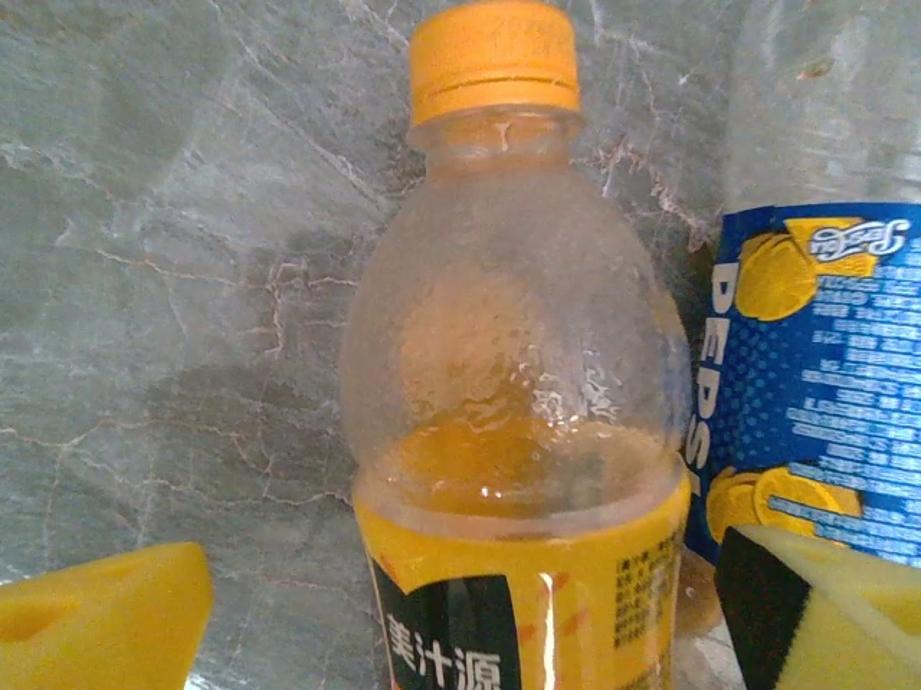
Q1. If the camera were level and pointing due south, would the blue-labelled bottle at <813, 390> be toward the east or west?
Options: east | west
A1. west

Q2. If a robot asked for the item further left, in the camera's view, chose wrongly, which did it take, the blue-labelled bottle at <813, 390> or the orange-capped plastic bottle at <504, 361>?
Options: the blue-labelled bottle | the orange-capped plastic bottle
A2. the blue-labelled bottle

